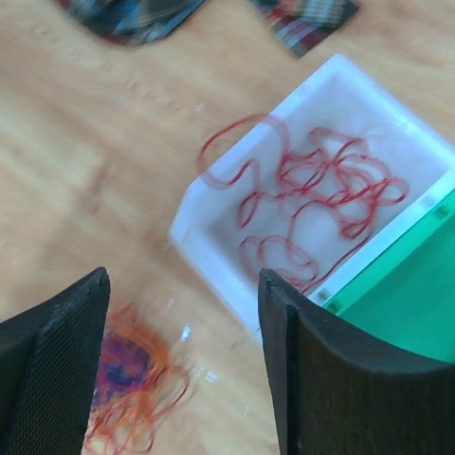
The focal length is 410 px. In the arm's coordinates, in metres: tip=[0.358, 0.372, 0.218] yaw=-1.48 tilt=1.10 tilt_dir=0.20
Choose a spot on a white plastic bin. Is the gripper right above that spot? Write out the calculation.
White plastic bin: pixel (210, 265)
Going straight down, the gripper lands at: (242, 298)
Error right in the image ~ -0.024 m
Error up in the image ~ 0.025 m
Image right, in the arm's axes = (cos(yaw), sin(yaw)) = (cos(-1.48), sin(-1.48)) = (0.091, -0.996)
Image up, in the arm's axes = (-sin(yaw), cos(yaw)) = (0.996, 0.091)
Move = error right * image right + error up * image up = -0.024 * (0.091, -0.996) + 0.025 * (0.996, 0.091) = (0.023, 0.026) m
Target = tip + move = (0.358, 0.372) + (0.023, 0.026) = (0.381, 0.398) m
Distance to move = sqrt(0.023**2 + 0.026**2) = 0.035 m
Lined up (within 0.02 m)? 0.035 >= 0.02, so no
